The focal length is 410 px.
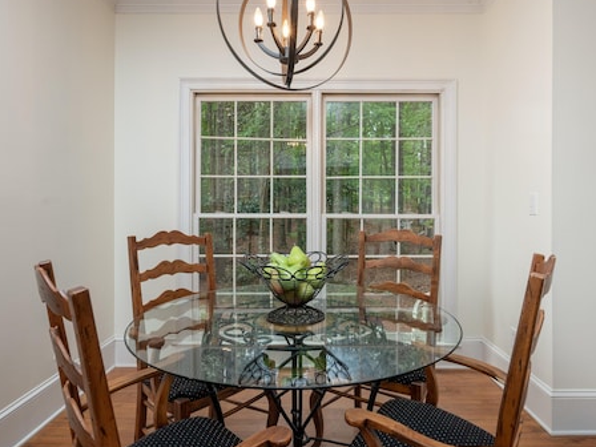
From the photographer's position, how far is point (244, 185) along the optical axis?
3.32 metres

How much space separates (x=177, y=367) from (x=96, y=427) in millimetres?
423

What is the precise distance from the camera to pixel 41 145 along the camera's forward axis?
236 cm

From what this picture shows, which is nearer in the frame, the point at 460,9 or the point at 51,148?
the point at 51,148

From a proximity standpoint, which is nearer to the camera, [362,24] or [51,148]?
[51,148]

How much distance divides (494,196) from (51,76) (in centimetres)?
304

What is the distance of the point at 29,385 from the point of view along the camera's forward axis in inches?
91.6

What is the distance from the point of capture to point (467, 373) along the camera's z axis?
304 centimetres

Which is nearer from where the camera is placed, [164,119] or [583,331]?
[583,331]

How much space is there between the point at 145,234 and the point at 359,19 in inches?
92.9

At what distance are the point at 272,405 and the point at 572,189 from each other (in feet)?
6.40

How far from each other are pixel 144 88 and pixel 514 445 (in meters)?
3.16

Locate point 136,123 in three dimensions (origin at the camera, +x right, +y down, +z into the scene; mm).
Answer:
(-1255, -786, 3160)

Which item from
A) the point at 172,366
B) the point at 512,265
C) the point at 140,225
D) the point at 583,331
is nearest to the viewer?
the point at 172,366

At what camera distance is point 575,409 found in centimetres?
228

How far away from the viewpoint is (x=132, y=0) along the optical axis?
308 cm

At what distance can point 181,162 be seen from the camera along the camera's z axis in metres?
3.18

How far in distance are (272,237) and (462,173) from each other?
5.18 feet

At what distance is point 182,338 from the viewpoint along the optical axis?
5.22 feet

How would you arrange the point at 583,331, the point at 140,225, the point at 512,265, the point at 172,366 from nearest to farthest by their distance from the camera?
the point at 172,366
the point at 583,331
the point at 512,265
the point at 140,225

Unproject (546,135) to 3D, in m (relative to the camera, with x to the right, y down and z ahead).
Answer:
(1.42, -0.51, 2.28)

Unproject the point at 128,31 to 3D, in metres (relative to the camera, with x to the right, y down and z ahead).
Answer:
(-1.32, -1.50, 3.12)

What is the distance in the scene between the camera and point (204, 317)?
183cm
